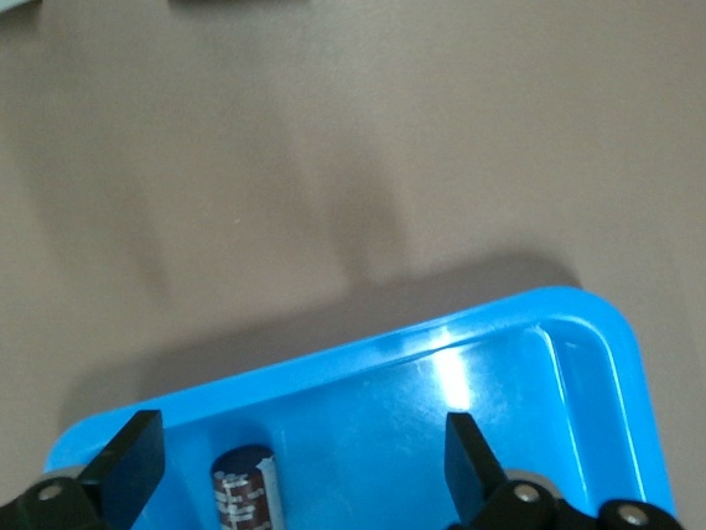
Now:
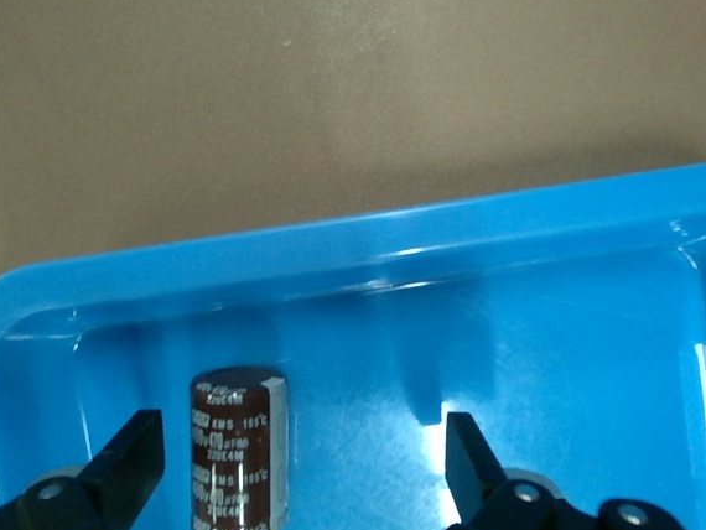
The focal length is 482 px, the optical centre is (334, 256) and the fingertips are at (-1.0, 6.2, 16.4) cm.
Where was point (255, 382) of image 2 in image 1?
[252, 465]
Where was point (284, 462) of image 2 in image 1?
[280, 512]
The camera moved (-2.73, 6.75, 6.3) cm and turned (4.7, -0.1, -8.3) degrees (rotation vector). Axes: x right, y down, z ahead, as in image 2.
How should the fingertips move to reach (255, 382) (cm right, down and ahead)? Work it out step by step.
Same point in image 1: (252, 465)
Lens distortion: small
Without the rotation = (252, 465) rotated by (-4.7, 0.1, 8.3) degrees = (216, 499)
Shift in y = 499 - 382 = 117 px
Pixels from centre = 499 - 256 = 243 px
Depth = (focal length * move down - pixels from centre * move ahead) / shift = (482 * 6.75 - 243 * 6.3) / 117 = (3253.5 - 1530.9) / 117 = 1722.6 / 117 = 14.7 cm
Right of the camera = (x - centre x) * depth / focal length = (255 - 334) * 14.7 / 482 = -2.4 cm
Down from the camera = (y - centre y) * depth / focal length = (382 - 256) * 14.7 / 482 = 3.8 cm
From the fingertips = (right, down, depth) - fingertips = (-2.4, 3.8, 14.7) - (-1.0, 6.2, 16.4) = (-1.4, -2.4, -1.7) cm
Between the fingers? no
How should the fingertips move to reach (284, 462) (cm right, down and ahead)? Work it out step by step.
Same point in image 1: (280, 512)
Lens distortion: small
Without the rotation = (280, 512) rotated by (-4.7, 0.1, 8.3) degrees = (237, 554)
Shift in y = 554 - 462 = 92 px
Pixels from centre = 554 - 256 = 298 px
Depth = (focal length * move down - pixels from centre * move ahead) / shift = (482 * 6.75 - 298 * 6.3) / 92 = (3253.5 - 1877.4) / 92 = 1376.1 / 92 = 15.0 cm
Right of the camera = (x - centre x) * depth / focal length = (284 - 334) * 15.0 / 482 = -1.6 cm
Down from the camera = (y - centre y) * depth / focal length = (462 - 256) * 15.0 / 482 = 6.4 cm
From the fingertips = (right, down, depth) - fingertips = (-1.6, 6.4, 15.0) - (-1.0, 6.2, 16.4) = (-0.6, 0.2, -1.4) cm
Between the fingers? yes
